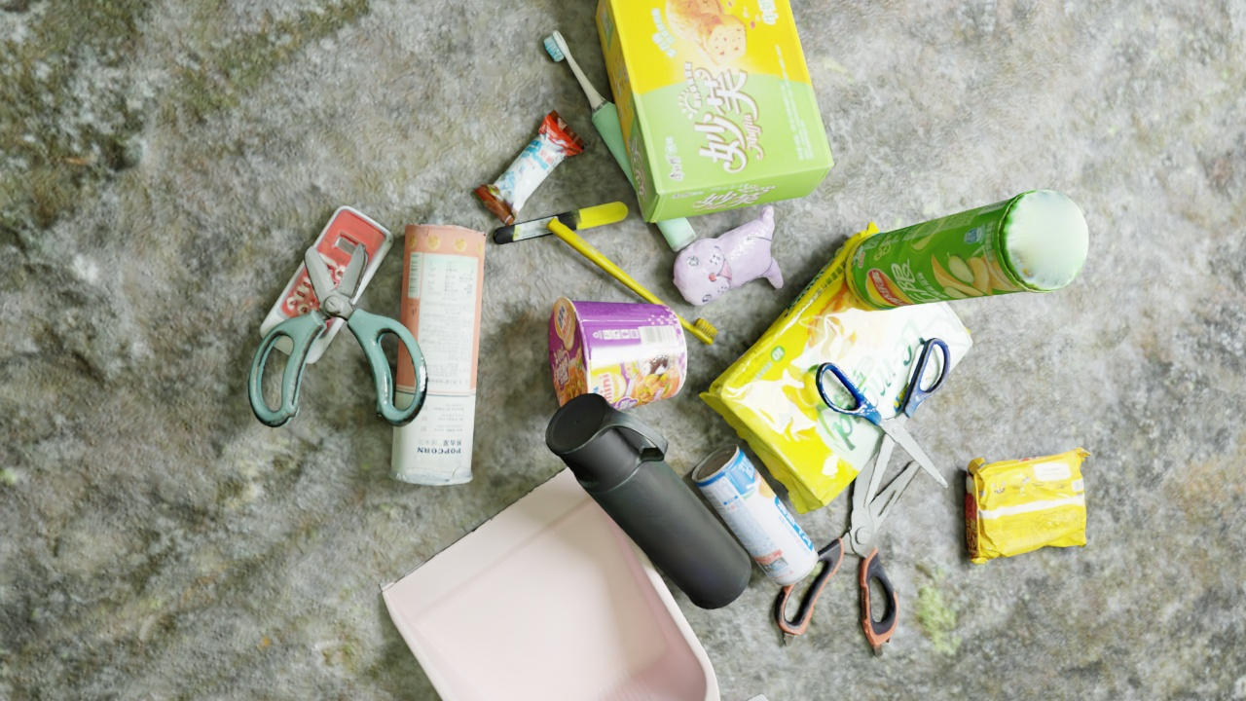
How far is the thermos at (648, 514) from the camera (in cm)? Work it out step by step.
Edges: (566, 403), (744, 591)
True size parallel to the image plane: about 21.8 cm
Size in the image = sqrt((744 - 566)^2 + (591 - 403)^2) = 259 px
Focal length: about 890 px
Distance = focal length * true size / size in the image = 890 * 21.8 / 259 = 74.9 cm
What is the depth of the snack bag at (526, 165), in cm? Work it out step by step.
Edges: (570, 128), (489, 210)
True size parallel to the image plane: about 10.2 cm
Size in the image = sqrt((570 - 489)^2 + (210 - 128)^2) = 115 px
Distance = focal length * true size / size in the image = 890 * 10.2 / 115 = 78.9 cm
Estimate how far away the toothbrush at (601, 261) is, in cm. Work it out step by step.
Edges: (550, 220), (713, 338)
True size parallel to the image plane: about 18.4 cm
Size in the image = sqrt((713 - 550)^2 + (338 - 220)^2) = 201 px
Distance = focal length * true size / size in the image = 890 * 18.4 / 201 = 81.5 cm
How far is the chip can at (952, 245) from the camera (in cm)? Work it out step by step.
Edges: (846, 262), (1089, 236)
True size parallel to the image plane: about 19.2 cm
Size in the image = sqrt((1089 - 846)^2 + (262 - 236)^2) = 244 px
Distance = focal length * true size / size in the image = 890 * 19.2 / 244 = 70.0 cm
